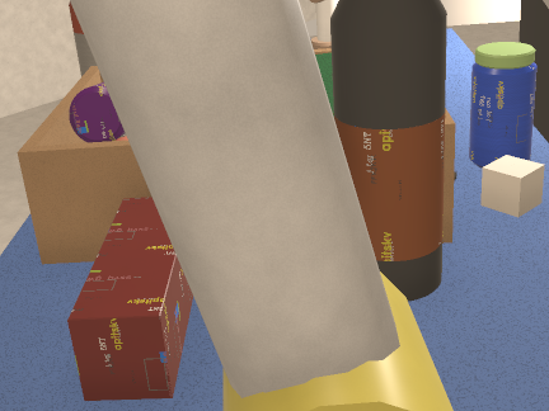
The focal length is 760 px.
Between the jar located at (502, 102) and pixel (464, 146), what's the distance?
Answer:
Approximately 123 millimeters
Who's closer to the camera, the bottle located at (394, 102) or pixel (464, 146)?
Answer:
The bottle located at (394, 102)
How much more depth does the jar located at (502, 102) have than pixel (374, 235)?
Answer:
Approximately 206 millimeters
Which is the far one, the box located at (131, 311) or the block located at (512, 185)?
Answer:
The block
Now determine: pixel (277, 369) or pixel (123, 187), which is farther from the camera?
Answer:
Pixel (123, 187)
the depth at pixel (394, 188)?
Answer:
Approximately 599 millimeters
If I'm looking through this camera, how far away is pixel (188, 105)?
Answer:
Approximately 264 millimeters
